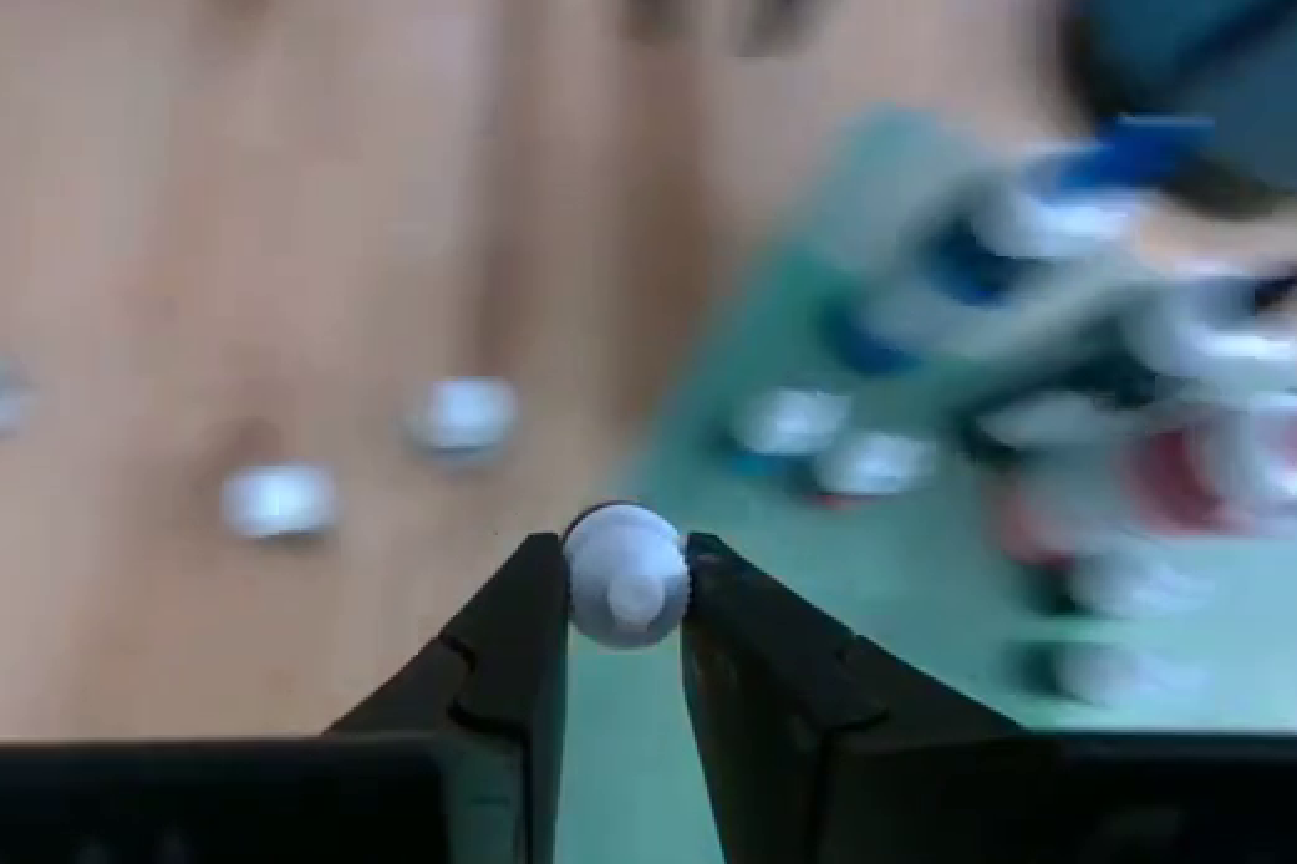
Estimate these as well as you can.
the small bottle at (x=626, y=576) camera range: 93 millimetres.
